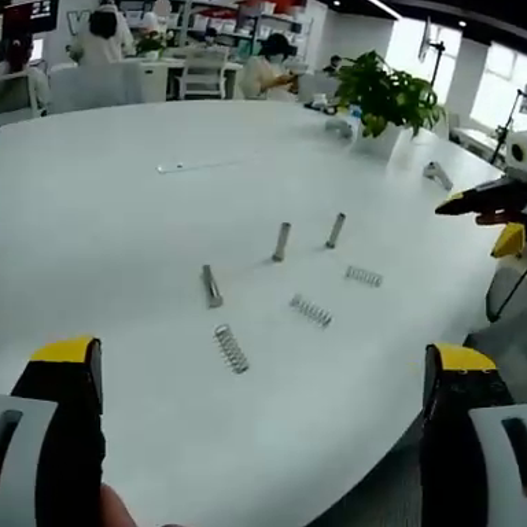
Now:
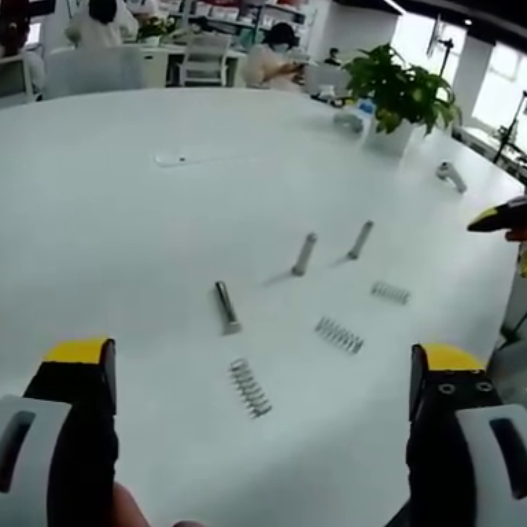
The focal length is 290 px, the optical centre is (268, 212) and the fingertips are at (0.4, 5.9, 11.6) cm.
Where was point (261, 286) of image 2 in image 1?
[243, 270]
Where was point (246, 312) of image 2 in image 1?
[228, 290]
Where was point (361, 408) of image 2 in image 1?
[330, 372]
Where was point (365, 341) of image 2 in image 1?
[336, 315]
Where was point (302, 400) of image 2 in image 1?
[277, 363]
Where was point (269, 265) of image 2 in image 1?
[252, 254]
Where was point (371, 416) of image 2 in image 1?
[340, 380]
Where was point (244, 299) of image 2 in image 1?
[228, 280]
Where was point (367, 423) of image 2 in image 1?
[335, 384]
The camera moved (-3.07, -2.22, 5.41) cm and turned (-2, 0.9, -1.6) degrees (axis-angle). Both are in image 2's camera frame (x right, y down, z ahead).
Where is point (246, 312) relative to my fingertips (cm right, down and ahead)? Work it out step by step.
Match in image 1: (228, 290)
Lens distortion: small
Without the rotation = (228, 290) rotated by (2, -0.9, 1.6) degrees = (222, 278)
Parallax in y = 278 - 312 = -34 px
Pixels from centre = 278 - 212 = 66 px
Depth = (focal length × move down - pixels from centre × move ahead) / parallax = (290 × (-2.22) - 66 × 5.41) / (-34) = (-643.8 - 357.06) / (-34) = -1000.86 / (-34) = 29.4 cm
Right of the camera ≈ -2.3 cm
Down from the camera ≈ 10.5 cm
From the fingertips = (right, down, depth) - fingertips = (-2.3, 10.5, 29.4) - (0.4, 5.9, 11.6) = (-2.7, 4.6, 17.8) cm
If I closed now, would that point be between the fingertips? no
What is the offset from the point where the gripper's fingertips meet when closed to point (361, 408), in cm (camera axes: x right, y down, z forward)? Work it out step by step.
Match in image 1: (330, 372)
Lens distortion: too large to triangulate
Depth by eye ≈ 21.2 cm
Right of the camera ≈ 8.5 cm
Down from the camera ≈ 17.9 cm
From the fingertips = (right, down, depth) - fingertips = (8.5, 17.9, 21.2) - (0.4, 5.9, 11.6) = (8.1, 12.0, 9.6) cm
If I closed now, would that point be between the fingertips? no
